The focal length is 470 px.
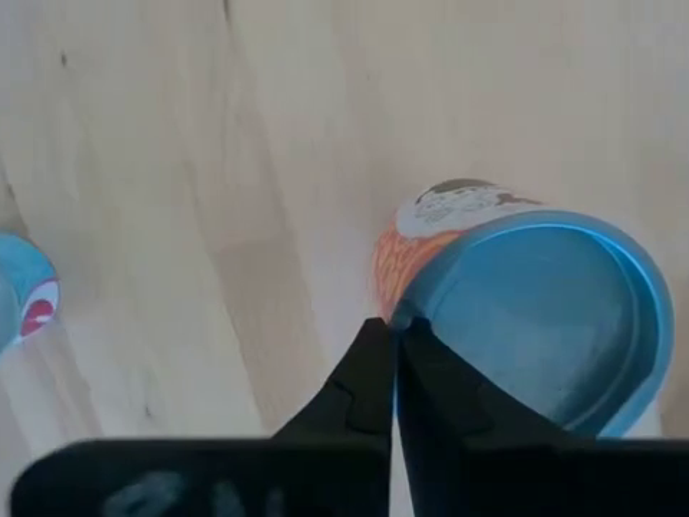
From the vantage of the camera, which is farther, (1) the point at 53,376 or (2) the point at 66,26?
(1) the point at 53,376

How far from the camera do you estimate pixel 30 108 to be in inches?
9.44

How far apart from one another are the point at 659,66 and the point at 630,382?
0.618 feet

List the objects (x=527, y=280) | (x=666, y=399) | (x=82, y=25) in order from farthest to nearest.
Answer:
(x=666, y=399) > (x=82, y=25) > (x=527, y=280)

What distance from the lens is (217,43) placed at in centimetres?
23.2

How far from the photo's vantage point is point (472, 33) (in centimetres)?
22.9

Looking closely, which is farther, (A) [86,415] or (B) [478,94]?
(A) [86,415]

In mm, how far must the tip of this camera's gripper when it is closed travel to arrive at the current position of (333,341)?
159

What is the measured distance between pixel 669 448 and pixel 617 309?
102 mm

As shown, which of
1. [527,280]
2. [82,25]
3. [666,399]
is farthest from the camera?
[666,399]

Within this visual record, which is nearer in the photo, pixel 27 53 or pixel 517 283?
pixel 517 283

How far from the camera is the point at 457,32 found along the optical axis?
0.229 m

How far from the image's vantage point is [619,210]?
0.247m

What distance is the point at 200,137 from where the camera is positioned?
0.792ft

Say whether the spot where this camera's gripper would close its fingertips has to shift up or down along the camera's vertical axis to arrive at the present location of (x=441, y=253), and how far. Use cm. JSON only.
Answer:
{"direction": "up", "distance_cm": 1.9}

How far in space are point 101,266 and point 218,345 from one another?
77mm

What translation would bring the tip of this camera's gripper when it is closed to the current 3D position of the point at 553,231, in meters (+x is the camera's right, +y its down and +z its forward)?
(0.041, -0.025, 0.009)

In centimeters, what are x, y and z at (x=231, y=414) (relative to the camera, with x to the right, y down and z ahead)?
(-6.6, 9.2, 27.6)

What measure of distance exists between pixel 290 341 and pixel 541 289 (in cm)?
17.0

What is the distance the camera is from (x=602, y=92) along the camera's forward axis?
23.4cm

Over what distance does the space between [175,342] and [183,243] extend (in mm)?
58

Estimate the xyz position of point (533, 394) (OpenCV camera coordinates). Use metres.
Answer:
(0.051, 0.037, 0.126)

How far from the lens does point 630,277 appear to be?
0.121 meters

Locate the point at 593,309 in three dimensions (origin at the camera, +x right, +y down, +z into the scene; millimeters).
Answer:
(67, 14, 124)

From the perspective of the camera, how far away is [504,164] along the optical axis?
0.242 meters

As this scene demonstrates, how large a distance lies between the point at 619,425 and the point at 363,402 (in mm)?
92

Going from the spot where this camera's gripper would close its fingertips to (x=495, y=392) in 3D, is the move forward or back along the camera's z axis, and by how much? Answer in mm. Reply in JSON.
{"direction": "back", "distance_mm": 41}
